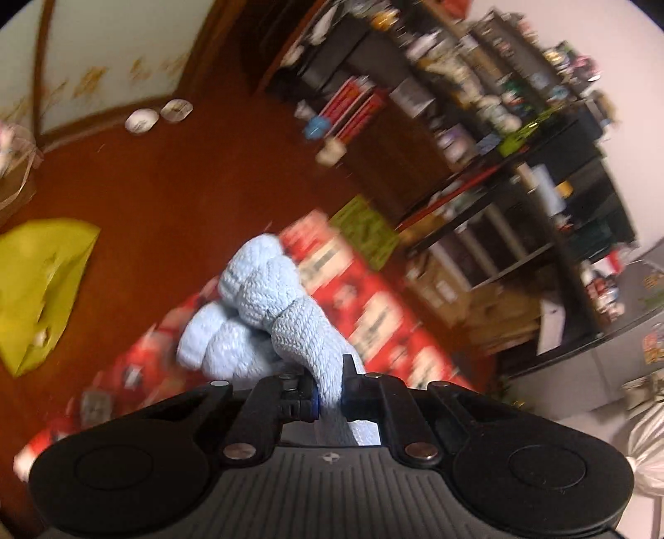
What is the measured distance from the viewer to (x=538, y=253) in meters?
1.414

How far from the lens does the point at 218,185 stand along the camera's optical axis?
1.049 metres

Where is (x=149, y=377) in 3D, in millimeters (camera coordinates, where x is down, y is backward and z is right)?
(84, -254, -178)

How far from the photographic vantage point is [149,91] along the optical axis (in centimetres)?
88.9

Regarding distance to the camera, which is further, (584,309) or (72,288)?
(584,309)

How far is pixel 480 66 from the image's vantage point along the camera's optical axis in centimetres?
109.7

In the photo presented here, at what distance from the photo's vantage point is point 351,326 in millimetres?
438

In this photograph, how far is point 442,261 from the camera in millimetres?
1674

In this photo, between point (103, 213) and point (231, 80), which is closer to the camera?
point (103, 213)

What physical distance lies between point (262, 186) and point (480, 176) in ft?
3.070

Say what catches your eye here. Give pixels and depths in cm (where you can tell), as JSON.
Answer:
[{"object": "yellow bag", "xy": [40, 285]}, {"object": "pale blue knitted garment", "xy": [265, 319]}, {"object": "red patterned cloth", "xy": [373, 302], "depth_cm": 48.9}]

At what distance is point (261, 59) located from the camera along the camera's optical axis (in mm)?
1353

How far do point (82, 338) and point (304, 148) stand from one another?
1324 millimetres

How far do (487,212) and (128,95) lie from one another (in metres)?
1.755

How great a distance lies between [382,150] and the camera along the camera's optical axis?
1424 millimetres

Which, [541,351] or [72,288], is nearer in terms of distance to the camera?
[72,288]

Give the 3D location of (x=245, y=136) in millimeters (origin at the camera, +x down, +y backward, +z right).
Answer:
(-701, -1250, -401)

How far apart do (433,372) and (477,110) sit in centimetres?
118.7
